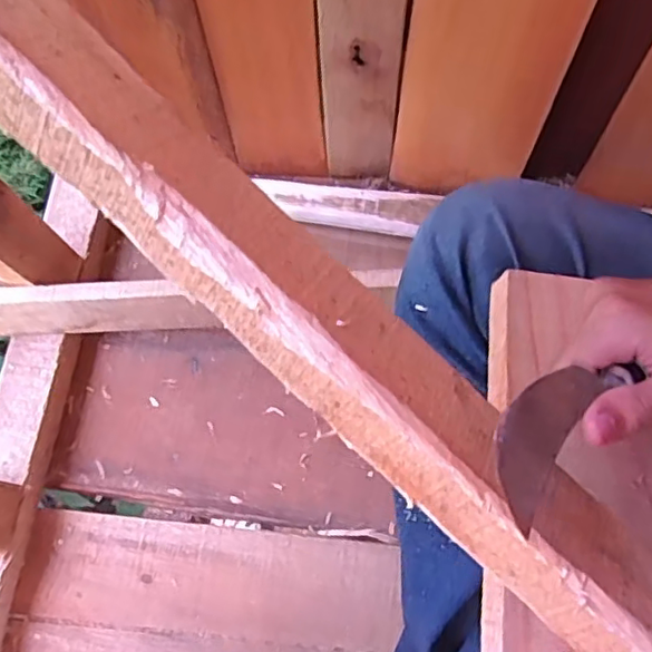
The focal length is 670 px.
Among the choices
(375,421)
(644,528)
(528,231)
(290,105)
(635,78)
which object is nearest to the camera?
(375,421)

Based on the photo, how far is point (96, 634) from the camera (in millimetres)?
531

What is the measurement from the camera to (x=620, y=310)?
0.891ft

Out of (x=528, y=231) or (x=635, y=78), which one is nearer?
(x=528, y=231)

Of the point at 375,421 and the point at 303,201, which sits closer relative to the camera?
the point at 375,421

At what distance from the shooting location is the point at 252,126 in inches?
23.22

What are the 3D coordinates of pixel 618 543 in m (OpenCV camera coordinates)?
(0.121, 0.090, 0.266)

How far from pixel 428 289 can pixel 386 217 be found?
0.647ft

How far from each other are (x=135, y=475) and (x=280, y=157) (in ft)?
1.03

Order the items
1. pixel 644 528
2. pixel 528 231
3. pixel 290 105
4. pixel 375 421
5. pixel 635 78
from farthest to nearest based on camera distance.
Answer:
1. pixel 290 105
2. pixel 635 78
3. pixel 528 231
4. pixel 644 528
5. pixel 375 421

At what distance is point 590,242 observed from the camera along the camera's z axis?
1.337 ft

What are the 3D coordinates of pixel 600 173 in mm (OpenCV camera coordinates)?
(251, -138, 603)

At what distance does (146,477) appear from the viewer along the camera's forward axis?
57.6 centimetres

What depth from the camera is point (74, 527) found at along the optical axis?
22.01 inches

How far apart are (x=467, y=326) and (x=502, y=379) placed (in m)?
0.06

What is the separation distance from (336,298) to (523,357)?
0.14 m

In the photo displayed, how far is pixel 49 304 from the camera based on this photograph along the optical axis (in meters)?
0.54

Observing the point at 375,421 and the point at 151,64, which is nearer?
the point at 375,421

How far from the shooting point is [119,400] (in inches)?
23.64

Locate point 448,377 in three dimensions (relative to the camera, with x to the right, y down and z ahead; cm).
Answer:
(5.1, 2.1, 26.9)

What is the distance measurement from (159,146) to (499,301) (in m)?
0.21

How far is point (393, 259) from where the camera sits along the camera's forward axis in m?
0.62

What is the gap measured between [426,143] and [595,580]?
41.8 centimetres
